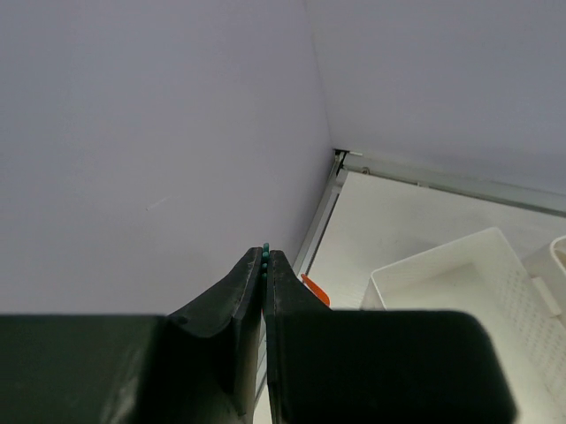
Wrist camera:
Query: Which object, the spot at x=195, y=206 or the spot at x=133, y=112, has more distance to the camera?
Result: the spot at x=195, y=206
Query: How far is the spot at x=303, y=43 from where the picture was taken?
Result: 33.9 cm
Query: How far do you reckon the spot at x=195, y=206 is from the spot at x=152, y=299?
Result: 7.3 cm
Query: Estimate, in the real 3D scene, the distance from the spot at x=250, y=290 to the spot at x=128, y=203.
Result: 13.2 cm
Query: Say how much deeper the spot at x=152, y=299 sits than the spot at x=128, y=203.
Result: 4.0 cm
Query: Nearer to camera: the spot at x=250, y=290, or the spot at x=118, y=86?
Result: the spot at x=250, y=290
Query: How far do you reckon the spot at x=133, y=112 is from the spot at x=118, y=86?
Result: 1.6 cm
